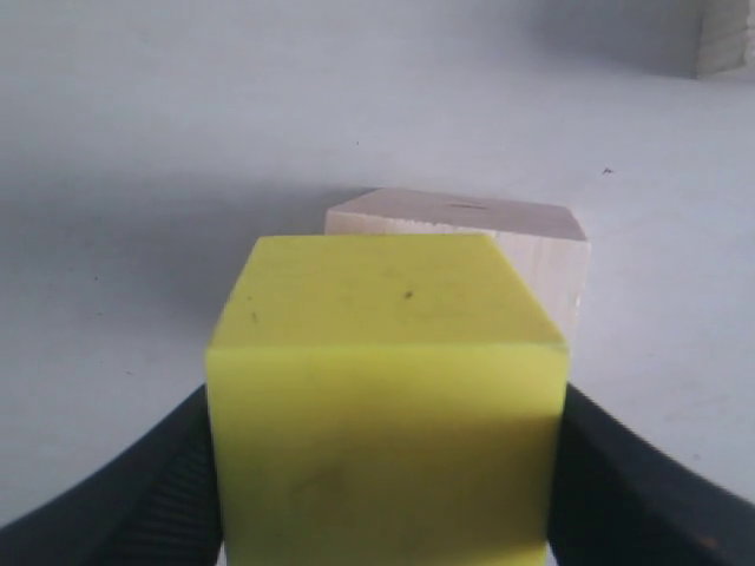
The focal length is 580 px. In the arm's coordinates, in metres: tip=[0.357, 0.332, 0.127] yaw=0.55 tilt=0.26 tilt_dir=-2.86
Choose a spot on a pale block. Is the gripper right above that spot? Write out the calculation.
Pale block: at (727, 43)
Spot straight below the gripper: (382, 423)
Offset right in the image ≈ 0.085 m
Offset up in the image ≈ 0.083 m
Image right, in the arm's axes = (cos(yaw), sin(yaw)) = (cos(0.55), sin(0.55)) = (0.853, 0.523)
Image up, in the arm's axes = (-sin(yaw), cos(yaw)) = (-0.523, 0.853)
Move = offset right × image right + offset up × image up = 0.085 × (0.853, 0.523) + 0.083 × (-0.523, 0.853) = (0.029, 0.115) m
Target = tip + move = (0.357, 0.332) + (0.029, 0.115) = (0.386, 0.447) m
Distance to move = √(0.029² + 0.115²) = 0.119 m
Lined up (within 0.02 m)? 0.119 ≥ 0.02, so no
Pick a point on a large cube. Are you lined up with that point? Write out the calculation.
Large cube: at (520, 236)
Spot straight below the gripper: (382, 423)
Offset right in the image ≈ 0.025 m
Offset up in the image ≈ 0.026 m
Image right, in the arm's axes = (cos(yaw), sin(yaw)) = (cos(0.55), sin(0.55)) = (0.853, 0.523)
Image up, in the arm's axes = (-sin(yaw), cos(yaw)) = (-0.523, 0.853)
Move = offset right × image right + offset up × image up = 0.025 × (0.853, 0.523) + 0.026 × (-0.523, 0.853) = (0.008, 0.035) m
Target = tip + move = (0.357, 0.332) + (0.008, 0.035) = (0.365, 0.367) m
Distance to move = √(0.008² + 0.035²) = 0.036 m
Lined up (within 0.02 m)? 0.036 ≥ 0.02, so no
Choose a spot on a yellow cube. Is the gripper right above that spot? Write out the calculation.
Yellow cube: at (385, 401)
Spot straight below the gripper: (382, 423)
Offset right in the image ≈ 0.006 m
Offset up in the image ≈ 0.021 m
Image right, in the arm's axes = (cos(yaw), sin(yaw)) = (cos(0.55), sin(0.55)) = (0.853, 0.523)
Image up, in the arm's axes = (-sin(yaw), cos(yaw)) = (-0.523, 0.853)
Move = offset right × image right + offset up × image up = 0.006 × (0.853, 0.523) + 0.021 × (-0.523, 0.853) = (-0.006, 0.021) m
Target = tip + move = (0.357, 0.332) + (-0.006, 0.021) = (0.351, 0.353) m
Distance to move = √((-0.006)² + 0.021²) = 0.022 m
Lined up (within 0.02 m)? 0.022 ≥ 0.02, so no
